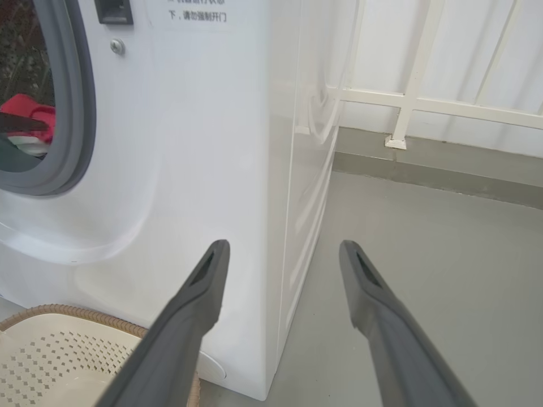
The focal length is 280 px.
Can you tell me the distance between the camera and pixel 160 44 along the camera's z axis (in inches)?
4.98

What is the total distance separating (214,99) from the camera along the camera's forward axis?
13.4 centimetres

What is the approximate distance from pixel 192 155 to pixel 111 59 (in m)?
0.07

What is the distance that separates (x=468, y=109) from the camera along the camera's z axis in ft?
2.64

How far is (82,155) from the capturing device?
0.708 ft

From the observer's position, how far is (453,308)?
0.51 meters

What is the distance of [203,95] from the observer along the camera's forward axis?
13.4 cm

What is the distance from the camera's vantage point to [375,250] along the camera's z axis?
632 mm

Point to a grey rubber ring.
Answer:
[78,113]

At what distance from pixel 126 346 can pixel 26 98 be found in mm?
326

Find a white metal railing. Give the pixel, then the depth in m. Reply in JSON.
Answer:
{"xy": [479, 107], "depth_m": 0.795}

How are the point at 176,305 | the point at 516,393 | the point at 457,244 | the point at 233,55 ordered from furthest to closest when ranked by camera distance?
the point at 457,244 → the point at 516,393 → the point at 233,55 → the point at 176,305

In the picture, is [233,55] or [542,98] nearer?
[233,55]

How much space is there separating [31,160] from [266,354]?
341 millimetres

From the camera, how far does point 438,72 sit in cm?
85.2

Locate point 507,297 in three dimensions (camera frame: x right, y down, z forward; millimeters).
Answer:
(470, 188, 530)

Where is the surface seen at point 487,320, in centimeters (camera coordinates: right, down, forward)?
(39.6, 21.5, 49.1)

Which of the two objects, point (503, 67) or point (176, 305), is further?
point (503, 67)

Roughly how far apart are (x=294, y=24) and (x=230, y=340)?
270mm
